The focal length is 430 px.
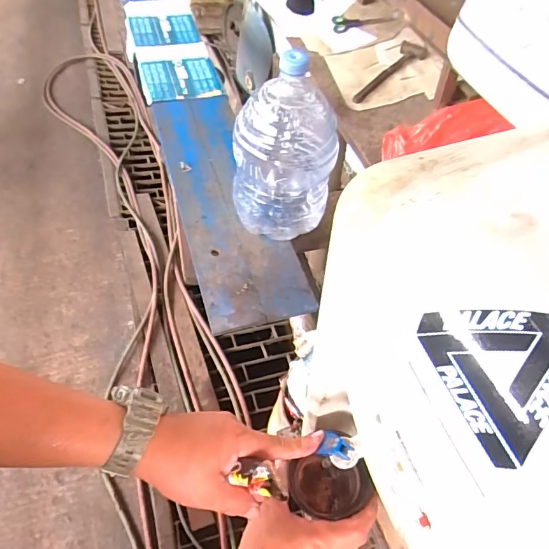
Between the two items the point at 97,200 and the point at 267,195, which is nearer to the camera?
the point at 267,195

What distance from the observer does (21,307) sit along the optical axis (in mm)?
1484

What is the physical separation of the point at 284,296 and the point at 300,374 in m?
0.191

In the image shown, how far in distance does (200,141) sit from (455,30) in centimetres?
102.1

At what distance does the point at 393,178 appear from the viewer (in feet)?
0.789

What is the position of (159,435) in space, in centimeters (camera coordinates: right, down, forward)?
(-9.7, 13.7, 36.8)

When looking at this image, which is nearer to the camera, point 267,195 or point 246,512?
point 246,512

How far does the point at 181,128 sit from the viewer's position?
1.414 m

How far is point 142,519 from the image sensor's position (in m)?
1.149

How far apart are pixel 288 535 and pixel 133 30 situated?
176.1 cm

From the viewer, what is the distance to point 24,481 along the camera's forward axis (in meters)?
1.193

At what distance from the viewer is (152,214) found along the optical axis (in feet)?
5.825

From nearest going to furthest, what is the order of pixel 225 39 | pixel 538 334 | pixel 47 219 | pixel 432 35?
1. pixel 538 334
2. pixel 432 35
3. pixel 47 219
4. pixel 225 39

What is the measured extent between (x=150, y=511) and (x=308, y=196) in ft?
3.036

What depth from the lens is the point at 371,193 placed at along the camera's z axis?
9.49 inches

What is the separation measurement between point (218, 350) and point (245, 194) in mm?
618

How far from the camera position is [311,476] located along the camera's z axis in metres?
0.523

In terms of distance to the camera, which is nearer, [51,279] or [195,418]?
[195,418]

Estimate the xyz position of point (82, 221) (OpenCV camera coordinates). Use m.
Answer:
(-0.749, -0.208, 1.696)

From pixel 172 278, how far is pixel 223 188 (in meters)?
0.528

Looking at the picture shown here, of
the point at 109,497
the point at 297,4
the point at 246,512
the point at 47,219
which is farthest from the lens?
the point at 47,219

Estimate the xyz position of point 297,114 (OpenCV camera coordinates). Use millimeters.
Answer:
(48, -329, 895)

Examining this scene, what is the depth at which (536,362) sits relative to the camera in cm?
16.8
